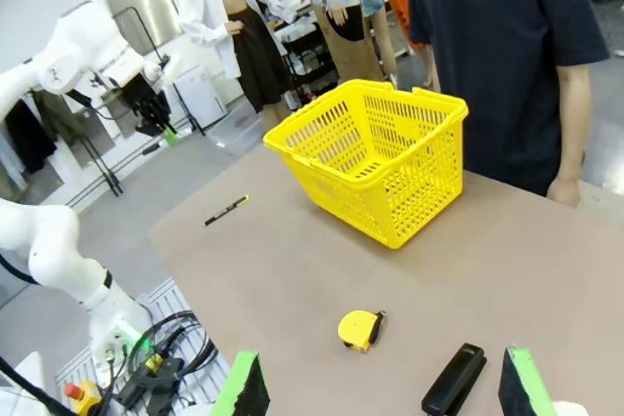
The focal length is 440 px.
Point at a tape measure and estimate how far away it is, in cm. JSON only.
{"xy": [359, 330], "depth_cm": 64.4}
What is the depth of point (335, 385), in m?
0.611
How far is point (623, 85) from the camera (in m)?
2.666
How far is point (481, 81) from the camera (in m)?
0.883
